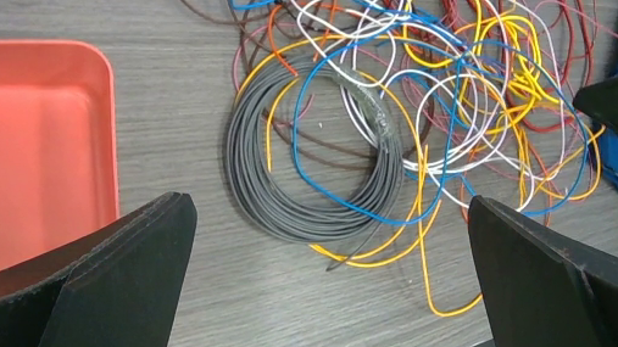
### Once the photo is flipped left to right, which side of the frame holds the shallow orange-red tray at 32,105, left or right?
right

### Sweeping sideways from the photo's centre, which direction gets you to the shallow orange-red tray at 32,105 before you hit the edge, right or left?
left

